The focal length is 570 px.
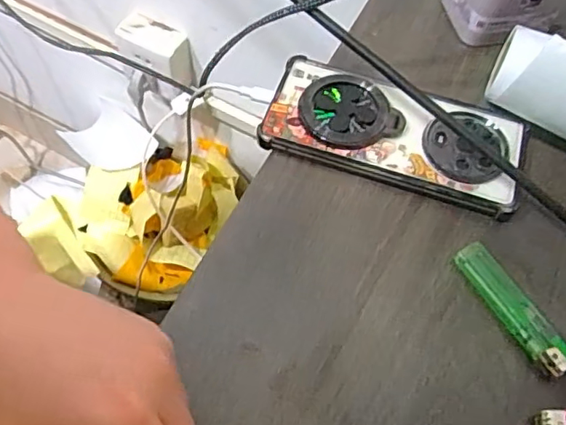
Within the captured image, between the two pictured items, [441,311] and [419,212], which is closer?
[441,311]

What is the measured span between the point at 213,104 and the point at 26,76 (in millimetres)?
455

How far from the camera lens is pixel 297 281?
0.319 meters

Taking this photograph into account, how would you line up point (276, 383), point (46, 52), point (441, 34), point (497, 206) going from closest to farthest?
point (276, 383) → point (497, 206) → point (441, 34) → point (46, 52)

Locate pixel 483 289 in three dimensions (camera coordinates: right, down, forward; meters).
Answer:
(0.114, 0.044, 0.322)

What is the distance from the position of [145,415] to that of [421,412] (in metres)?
0.152

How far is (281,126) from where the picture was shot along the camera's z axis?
362 mm

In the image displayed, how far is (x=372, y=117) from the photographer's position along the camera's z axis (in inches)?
14.35

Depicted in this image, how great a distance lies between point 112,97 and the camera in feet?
3.093

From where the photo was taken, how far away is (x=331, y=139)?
356mm

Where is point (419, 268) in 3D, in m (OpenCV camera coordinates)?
(0.080, 0.033, 0.331)

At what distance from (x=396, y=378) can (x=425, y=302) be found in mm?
48

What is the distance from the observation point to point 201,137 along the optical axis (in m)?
0.870

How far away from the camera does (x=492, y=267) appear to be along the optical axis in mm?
326

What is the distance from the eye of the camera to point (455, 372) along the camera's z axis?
0.991ft

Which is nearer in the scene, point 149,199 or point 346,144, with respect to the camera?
point 346,144

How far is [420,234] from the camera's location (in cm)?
34.4

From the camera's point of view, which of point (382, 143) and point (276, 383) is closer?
point (276, 383)

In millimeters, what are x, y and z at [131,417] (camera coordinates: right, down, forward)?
(-54, 72, 201)

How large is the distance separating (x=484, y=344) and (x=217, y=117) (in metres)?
0.564

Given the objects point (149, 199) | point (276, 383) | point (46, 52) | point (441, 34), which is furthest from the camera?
point (46, 52)

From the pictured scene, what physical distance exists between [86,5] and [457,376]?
692mm
